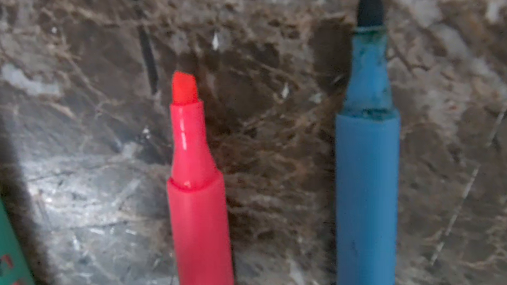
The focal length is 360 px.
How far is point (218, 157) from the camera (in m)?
0.101
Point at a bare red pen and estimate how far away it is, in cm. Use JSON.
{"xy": [202, 248], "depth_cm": 9.0}
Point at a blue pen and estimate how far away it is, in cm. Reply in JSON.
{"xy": [367, 220], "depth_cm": 9.2}
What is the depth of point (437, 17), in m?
0.091
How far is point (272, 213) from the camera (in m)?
0.105
